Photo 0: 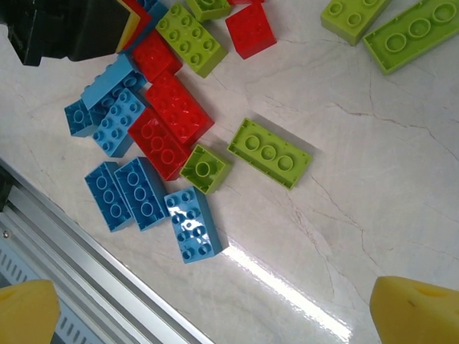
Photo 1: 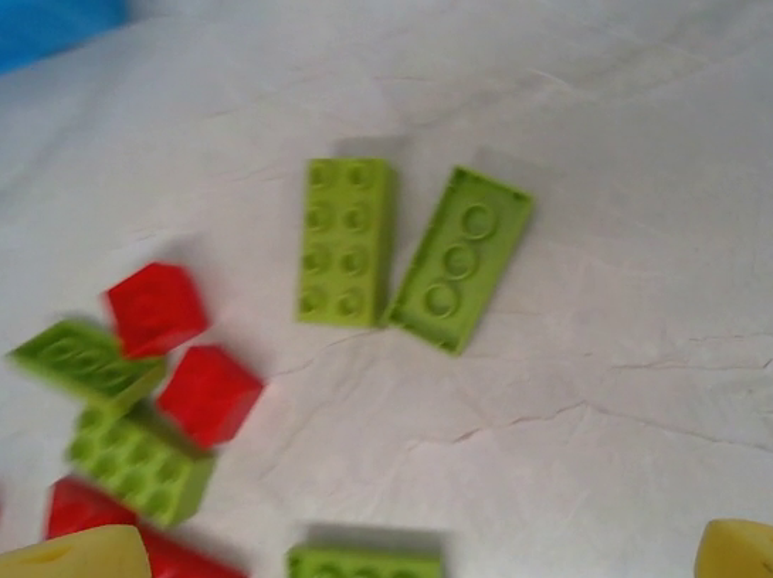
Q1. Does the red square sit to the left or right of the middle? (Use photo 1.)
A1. left

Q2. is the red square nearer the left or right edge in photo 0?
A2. left

